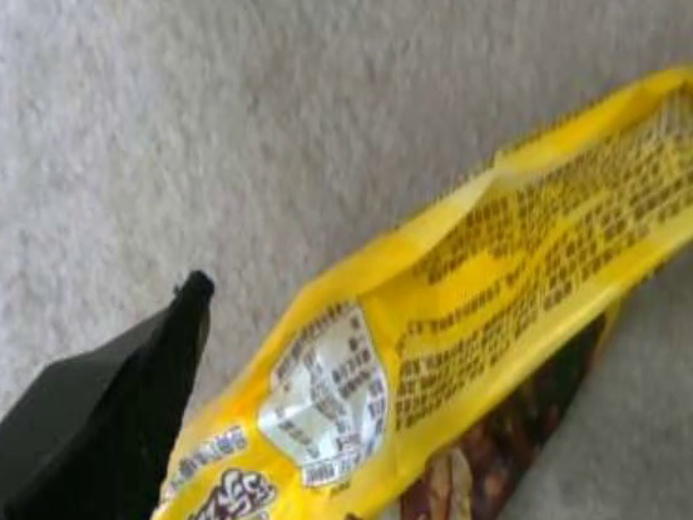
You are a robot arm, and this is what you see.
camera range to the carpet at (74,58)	0.20 meters
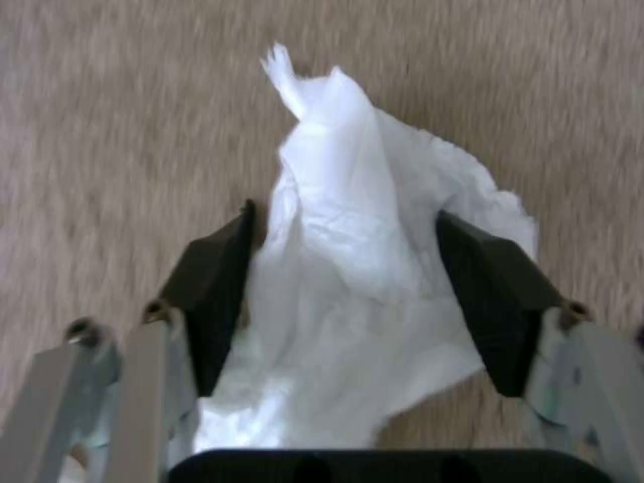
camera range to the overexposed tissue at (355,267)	0.13 meters
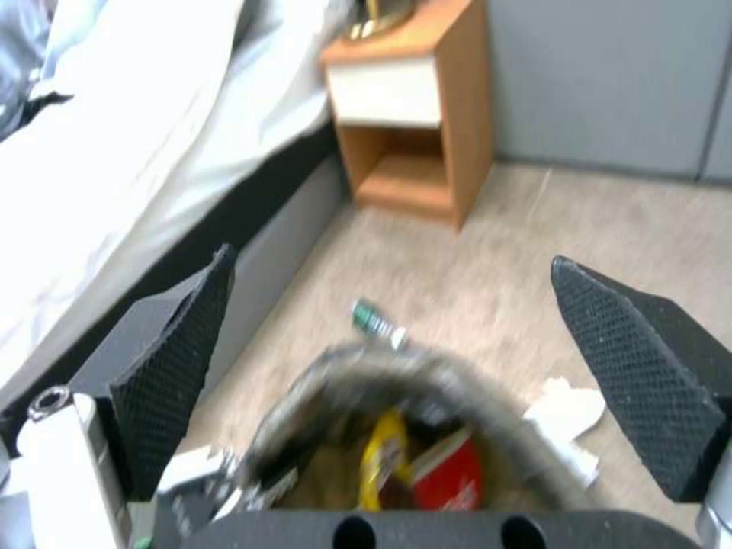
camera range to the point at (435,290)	1.00 meters
